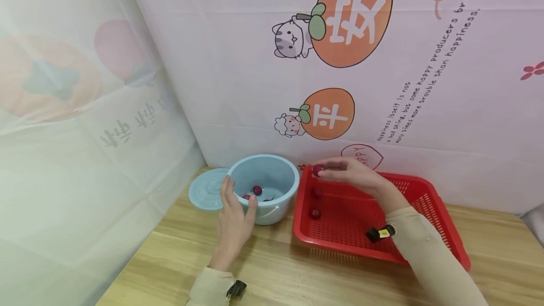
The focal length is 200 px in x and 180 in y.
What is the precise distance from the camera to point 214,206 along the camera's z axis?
64.3 centimetres

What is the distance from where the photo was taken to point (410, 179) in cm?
56.9

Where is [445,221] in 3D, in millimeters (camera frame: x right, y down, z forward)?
(411, 177, 465)

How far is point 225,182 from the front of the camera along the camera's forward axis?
0.505 metres

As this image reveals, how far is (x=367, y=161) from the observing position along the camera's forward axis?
573 millimetres

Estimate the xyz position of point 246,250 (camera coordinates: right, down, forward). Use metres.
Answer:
(-0.053, 0.289, 0.535)

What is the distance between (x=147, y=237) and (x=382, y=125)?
0.707m

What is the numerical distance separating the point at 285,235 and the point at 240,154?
1.010ft

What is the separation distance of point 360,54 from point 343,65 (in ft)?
0.113

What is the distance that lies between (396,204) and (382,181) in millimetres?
56

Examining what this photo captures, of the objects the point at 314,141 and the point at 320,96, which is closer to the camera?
the point at 320,96

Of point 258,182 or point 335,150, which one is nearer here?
point 335,150

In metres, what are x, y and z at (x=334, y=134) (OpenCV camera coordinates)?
(0.176, -0.051, 0.528)

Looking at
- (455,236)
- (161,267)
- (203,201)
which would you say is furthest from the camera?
(203,201)

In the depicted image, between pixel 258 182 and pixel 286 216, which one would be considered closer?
pixel 286 216

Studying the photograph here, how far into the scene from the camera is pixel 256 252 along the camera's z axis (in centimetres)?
52.5

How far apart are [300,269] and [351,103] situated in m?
0.448

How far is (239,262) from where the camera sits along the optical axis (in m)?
0.510

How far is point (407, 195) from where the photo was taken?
0.583 metres

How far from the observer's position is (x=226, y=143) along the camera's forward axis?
0.661 m

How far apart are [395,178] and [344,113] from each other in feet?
0.934

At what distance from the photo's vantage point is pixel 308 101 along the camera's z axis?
1.570ft

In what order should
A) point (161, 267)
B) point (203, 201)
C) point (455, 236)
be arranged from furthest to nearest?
point (203, 201) > point (161, 267) > point (455, 236)
